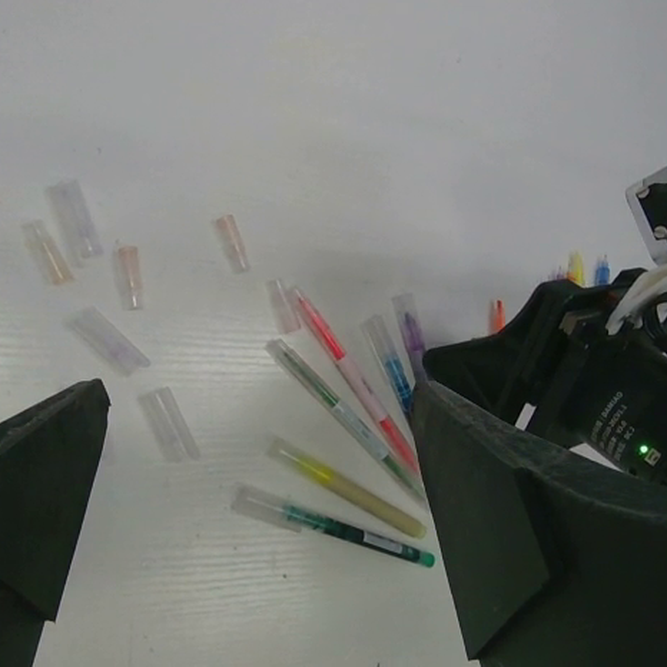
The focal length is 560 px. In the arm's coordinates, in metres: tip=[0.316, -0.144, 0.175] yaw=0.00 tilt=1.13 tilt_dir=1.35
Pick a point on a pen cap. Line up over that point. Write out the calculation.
Pen cap: pixel (159, 405)
Going straight down, the gripper lands at: (138, 415)
Gap right in the picture ≈ 0.012 m
Gap up in the picture ≈ 0.005 m
Picture right, in the arm's axes = (cos(yaw), sin(yaw)) = (cos(0.00), sin(0.00)) = (1.000, 0.000)
Picture up, in the arm's axes = (-sin(yaw), cos(yaw)) = (0.000, 1.000)
Move = gap right · picture right + gap up · picture up = 0.012 · (1.000, 0.000) + 0.005 · (0.000, 1.000) = (0.012, 0.005) m
New position = tip + move = (0.316, -0.144) + (0.012, 0.005) = (0.328, -0.139) m
Distance to move = √(0.012² + 0.005²) = 0.013 m
Lined up before the move (within 0.02 m)? 0.013 < 0.02, so yes
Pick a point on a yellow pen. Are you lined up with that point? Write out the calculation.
Yellow pen: pixel (281, 451)
Going straight down, the gripper lands at: (138, 415)
Gap right in the picture ≈ 0.084 m
Gap up in the picture ≈ -0.020 m
Picture right, in the arm's axes = (cos(yaw), sin(yaw)) = (cos(0.00), sin(0.00)) = (1.000, 0.000)
Picture up, in the arm's axes = (-sin(yaw), cos(yaw)) = (0.000, 1.000)
Move = gap right · picture right + gap up · picture up = 0.084 · (1.000, 0.000) + (-0.020) · (0.000, 1.000) = (0.084, -0.020) m
New position = tip + move = (0.316, -0.144) + (0.084, -0.020) = (0.400, -0.164) m
Distance to move = √(0.084² + (-0.020)²) = 0.086 m
Lined up (within 0.02 m)? 0.086 ≥ 0.02, so no
